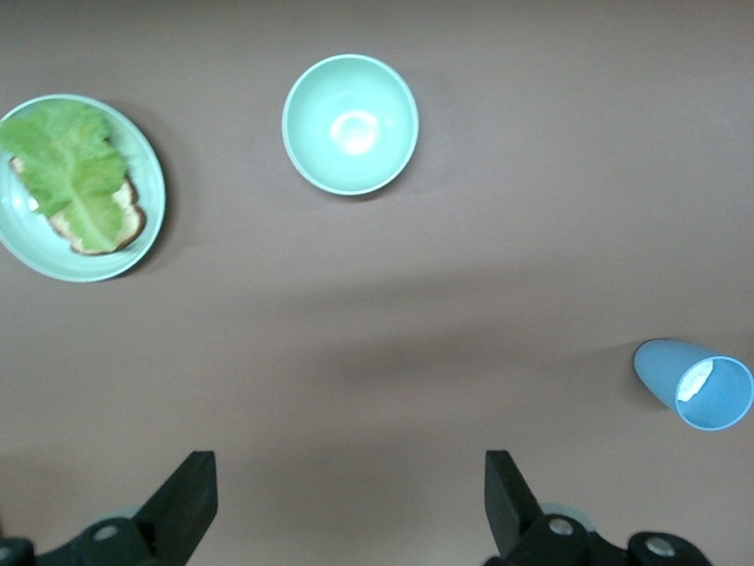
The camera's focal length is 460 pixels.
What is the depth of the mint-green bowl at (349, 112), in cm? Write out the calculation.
True size ≈ 13.5 cm
Edges: (349, 54), (349, 195)
Size in the image = 195 - 54 = 141 px
Distance = focal length × true size / size in the image = 460 × 13.5 / 141 = 44.0 cm
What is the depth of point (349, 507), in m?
0.58
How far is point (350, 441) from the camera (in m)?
0.57
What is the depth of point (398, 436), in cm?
56.4
